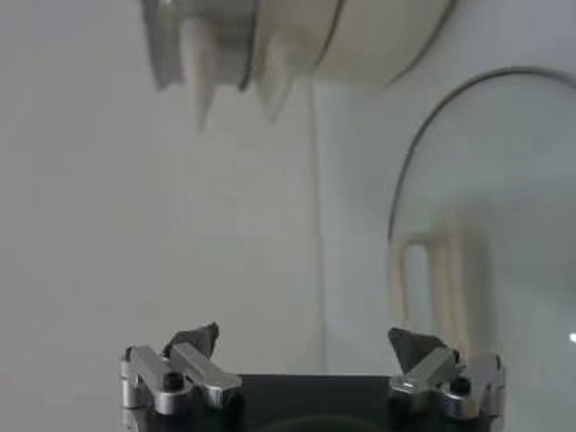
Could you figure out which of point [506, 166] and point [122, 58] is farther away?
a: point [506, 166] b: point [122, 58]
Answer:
b
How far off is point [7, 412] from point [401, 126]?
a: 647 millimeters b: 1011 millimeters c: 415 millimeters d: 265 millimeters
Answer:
a
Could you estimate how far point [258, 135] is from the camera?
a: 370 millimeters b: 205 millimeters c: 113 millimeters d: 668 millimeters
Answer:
d
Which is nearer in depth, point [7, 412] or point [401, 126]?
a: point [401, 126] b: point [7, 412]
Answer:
a
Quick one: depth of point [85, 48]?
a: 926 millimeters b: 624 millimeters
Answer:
b
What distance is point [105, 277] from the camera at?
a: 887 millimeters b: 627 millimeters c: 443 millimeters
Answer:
b
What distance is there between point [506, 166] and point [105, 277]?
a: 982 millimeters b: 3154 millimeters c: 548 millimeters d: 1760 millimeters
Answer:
c
